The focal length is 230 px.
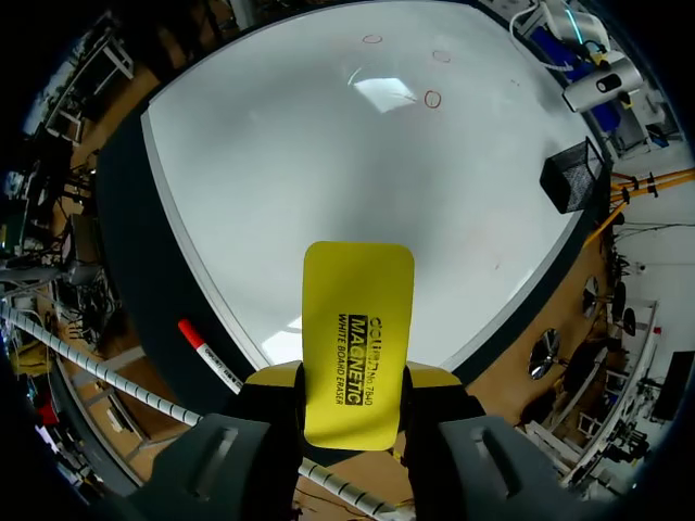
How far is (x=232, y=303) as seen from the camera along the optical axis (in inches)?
8.15

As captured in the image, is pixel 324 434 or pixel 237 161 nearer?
pixel 324 434

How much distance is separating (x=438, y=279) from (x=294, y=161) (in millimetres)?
191

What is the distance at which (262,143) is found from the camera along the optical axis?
0.210 meters

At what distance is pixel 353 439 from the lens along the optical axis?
0.279 feet

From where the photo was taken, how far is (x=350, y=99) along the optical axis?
8.57 inches

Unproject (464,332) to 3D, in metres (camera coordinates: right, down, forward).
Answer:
(0.124, 0.075, 0.227)

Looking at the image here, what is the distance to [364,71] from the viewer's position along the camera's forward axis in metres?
0.219

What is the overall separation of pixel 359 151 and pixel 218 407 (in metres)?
0.344

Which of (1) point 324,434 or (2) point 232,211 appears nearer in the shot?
(1) point 324,434

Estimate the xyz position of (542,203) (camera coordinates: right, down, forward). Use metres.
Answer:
(0.274, -0.090, 0.239)

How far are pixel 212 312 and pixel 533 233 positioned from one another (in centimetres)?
40.7

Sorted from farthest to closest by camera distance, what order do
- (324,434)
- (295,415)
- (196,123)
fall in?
(196,123) > (324,434) > (295,415)

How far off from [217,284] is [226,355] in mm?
79

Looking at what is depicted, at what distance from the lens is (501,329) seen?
0.236 metres

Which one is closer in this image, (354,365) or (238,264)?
(354,365)

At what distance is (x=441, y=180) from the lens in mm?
225

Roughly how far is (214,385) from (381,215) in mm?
273

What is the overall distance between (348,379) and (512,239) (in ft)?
0.848

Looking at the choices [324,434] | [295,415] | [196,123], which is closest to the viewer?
[295,415]

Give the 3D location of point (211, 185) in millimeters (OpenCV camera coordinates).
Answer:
(-156, -88, 205)

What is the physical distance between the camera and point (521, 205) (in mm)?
235

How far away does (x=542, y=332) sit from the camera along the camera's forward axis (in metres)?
0.250
